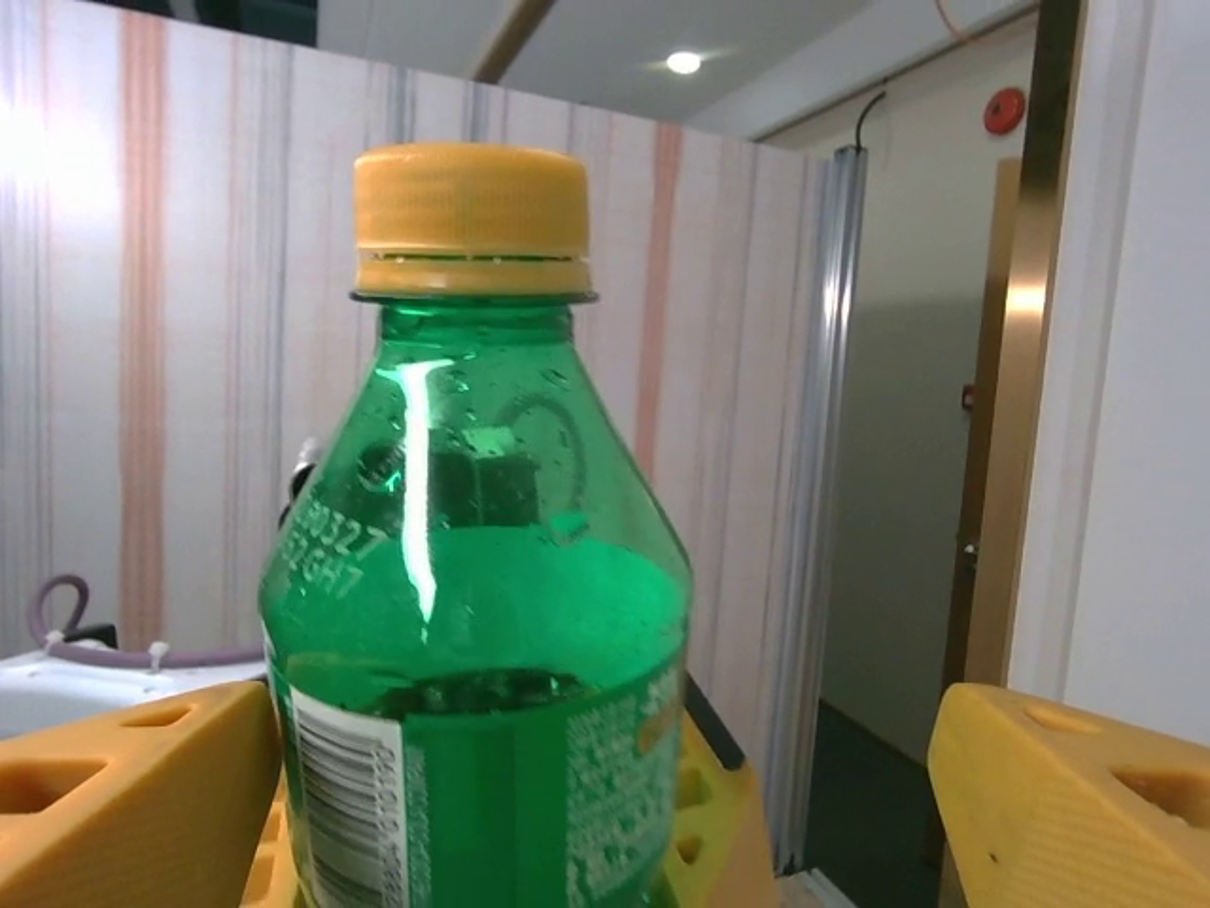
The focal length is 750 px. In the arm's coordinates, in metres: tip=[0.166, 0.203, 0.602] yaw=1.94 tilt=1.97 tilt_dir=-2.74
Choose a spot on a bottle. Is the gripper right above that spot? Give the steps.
Bottle: at (475, 627)
Spot straight below the gripper: (606, 718)
Error right in the picture ~ -0.015 m
Error up in the picture ~ -0.011 m, ignoring height (the point only appears above the landing spot because of the viewpoint)
Picture right, in the arm's axes = (cos(yaw), sin(yaw)) = (cos(1.94), sin(1.94)) = (-0.361, 0.933)
Picture up, in the arm's axes = (-sin(yaw), cos(yaw)) = (-0.933, -0.361)
Move = error right * picture right + error up * picture up = -0.015 * (-0.361, 0.933) + (-0.011) * (-0.933, -0.361) = (0.016, -0.010) m
New position = tip + move = (0.166, 0.203) + (0.016, -0.010) = (0.182, 0.193) m
Distance to move = sqrt(0.016**2 + (-0.010)**2) = 0.019 m
Lined up (within 0.02 m)? 0.019 < 0.02, so yes
